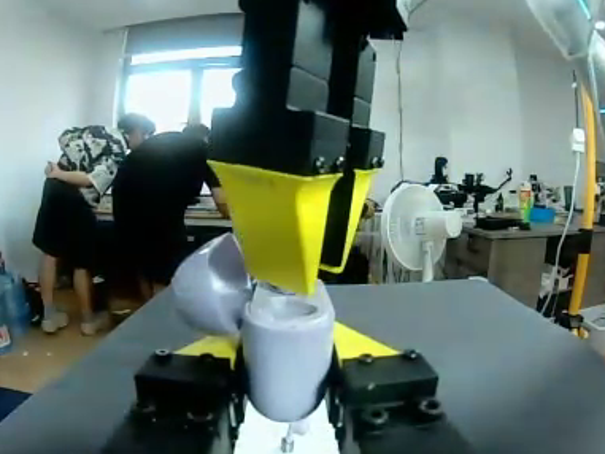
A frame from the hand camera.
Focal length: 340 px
[request] What distance separates the earbud case located at (285, 362) from the camera?
(A) 87 millimeters (B) 157 millimeters
[reply] A
[request] How much more distant from the viewpoint is pixel (223, 92) than pixel (277, 351)?
(A) 2815 millimeters (B) 5481 millimeters
[reply] A
[request] Does pixel (469, 102) fall at a range of less than 4000 millimeters from the camera?
(A) Yes (B) No
[reply] A
[request] the depth at pixel (46, 40)?
(A) 1865 millimeters (B) 9471 millimeters (C) 5511 millimeters (D) 3206 millimeters
[reply] A
[request] Farther one, pixel (292, 42) or pixel (469, 288)?
(A) pixel (469, 288) (B) pixel (292, 42)
[reply] A
[request] Roughly how far is pixel (277, 351) from the earbud case located at (285, 362) in the actual scene? Answer in mm. No need to be exact.
[reply] 4 millimeters.
[request] Please tell me the depth of pixel (485, 219) as seen from the camera.
(A) 867 millimeters (B) 4684 millimeters (C) 1522 millimeters (D) 2670 millimeters
[reply] C
